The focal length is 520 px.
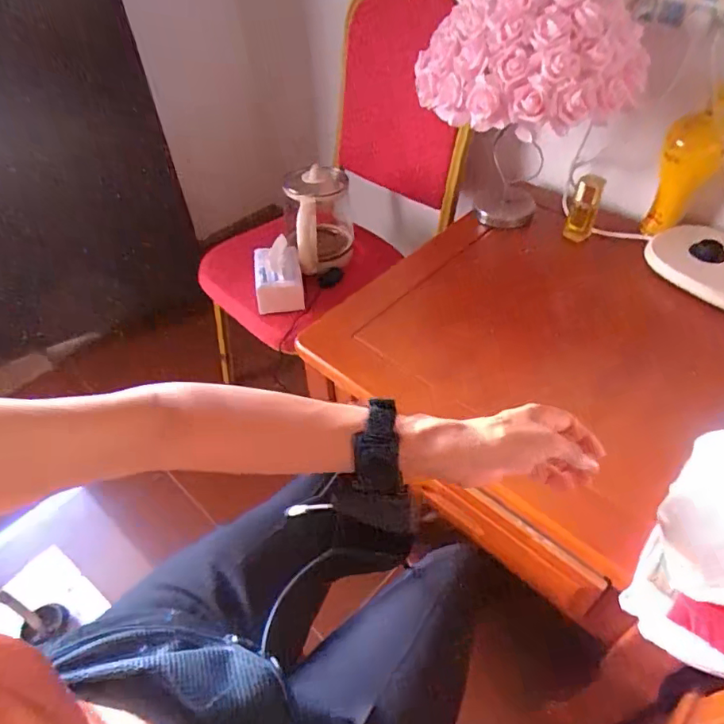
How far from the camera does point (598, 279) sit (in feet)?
2.937

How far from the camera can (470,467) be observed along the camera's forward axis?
41.3 cm

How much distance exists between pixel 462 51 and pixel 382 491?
68.1cm

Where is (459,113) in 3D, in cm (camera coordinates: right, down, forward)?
(14.6, -37.4, 77.5)

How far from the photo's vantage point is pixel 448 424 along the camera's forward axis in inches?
15.96

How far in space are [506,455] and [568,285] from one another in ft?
1.996

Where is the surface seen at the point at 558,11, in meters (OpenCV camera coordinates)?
(0.270, -0.481, 0.705)

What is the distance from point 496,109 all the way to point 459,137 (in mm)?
454

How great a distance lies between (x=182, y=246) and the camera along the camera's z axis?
1.089m

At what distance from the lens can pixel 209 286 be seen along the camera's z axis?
105.1cm

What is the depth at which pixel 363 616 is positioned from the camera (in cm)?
60.4

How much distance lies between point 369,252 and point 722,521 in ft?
2.834

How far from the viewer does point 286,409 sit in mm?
412

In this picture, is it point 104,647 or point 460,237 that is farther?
point 460,237

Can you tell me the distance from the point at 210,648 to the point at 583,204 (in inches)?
34.61

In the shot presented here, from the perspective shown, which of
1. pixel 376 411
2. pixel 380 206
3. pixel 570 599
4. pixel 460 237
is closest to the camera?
pixel 376 411

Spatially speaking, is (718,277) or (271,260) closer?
(718,277)

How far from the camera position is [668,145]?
848 millimetres

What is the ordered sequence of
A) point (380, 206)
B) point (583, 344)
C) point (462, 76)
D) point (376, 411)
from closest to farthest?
1. point (376, 411)
2. point (462, 76)
3. point (583, 344)
4. point (380, 206)

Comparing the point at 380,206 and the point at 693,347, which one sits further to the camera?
the point at 380,206

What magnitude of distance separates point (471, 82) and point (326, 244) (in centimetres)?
45.5

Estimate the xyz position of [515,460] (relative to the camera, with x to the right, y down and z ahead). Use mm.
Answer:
(121, 77, 406)

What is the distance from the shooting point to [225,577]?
587 millimetres
